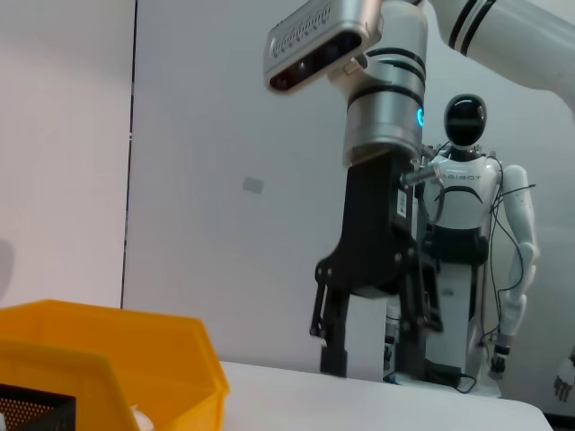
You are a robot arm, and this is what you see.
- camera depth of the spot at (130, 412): 15 in
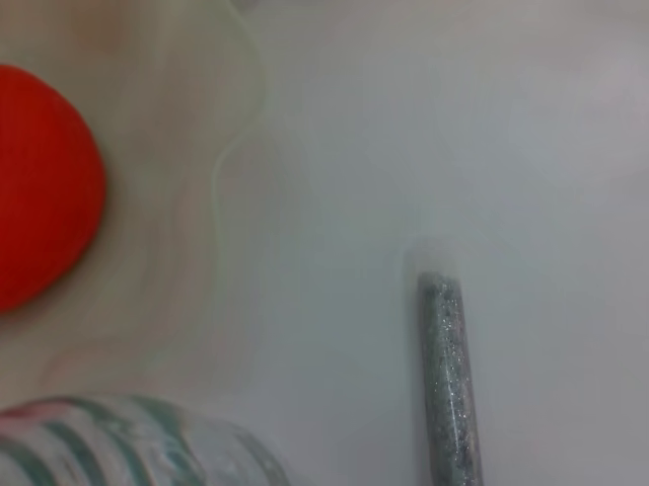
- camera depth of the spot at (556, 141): 9 in
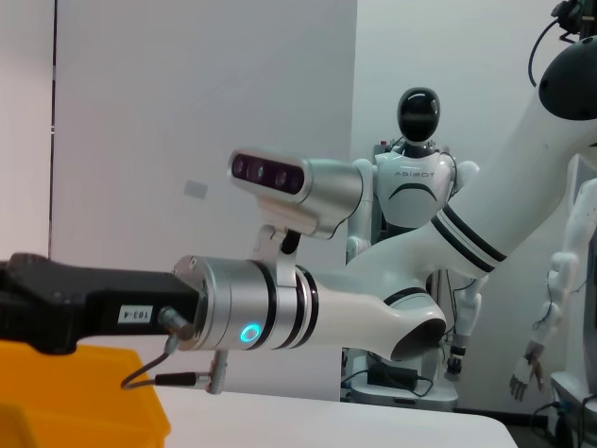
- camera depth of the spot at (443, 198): 89 in
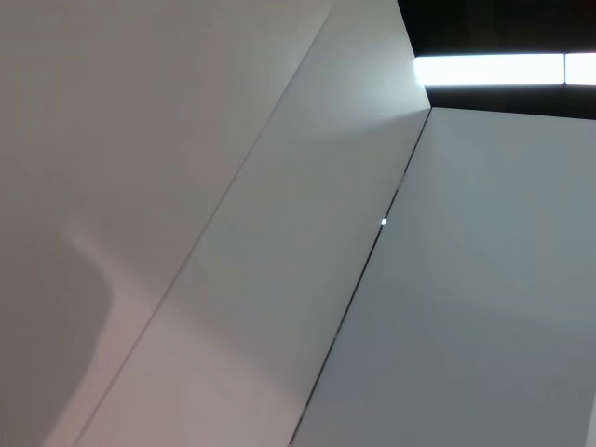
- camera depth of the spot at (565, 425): 31 in
